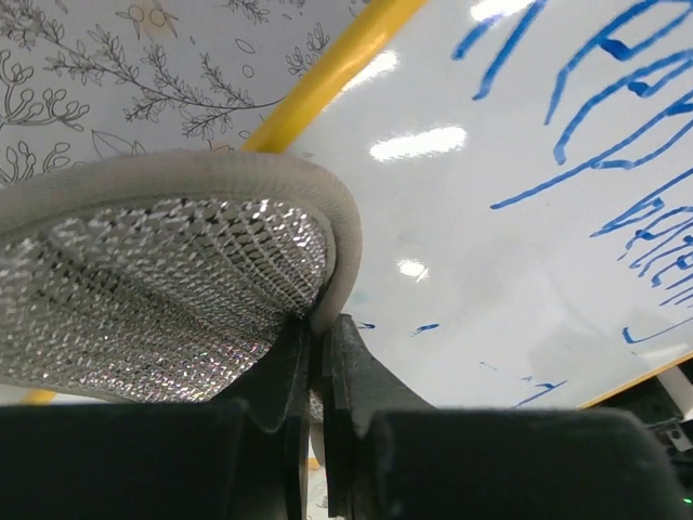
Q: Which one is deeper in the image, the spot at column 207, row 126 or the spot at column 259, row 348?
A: The spot at column 207, row 126
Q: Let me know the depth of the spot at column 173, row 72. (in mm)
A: 201 millimetres
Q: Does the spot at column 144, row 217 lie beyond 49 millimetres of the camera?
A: Yes
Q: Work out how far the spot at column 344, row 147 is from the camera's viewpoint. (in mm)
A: 105 millimetres
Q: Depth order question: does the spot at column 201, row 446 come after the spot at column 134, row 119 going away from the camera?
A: No
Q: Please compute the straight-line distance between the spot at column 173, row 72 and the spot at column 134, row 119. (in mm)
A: 28 millimetres
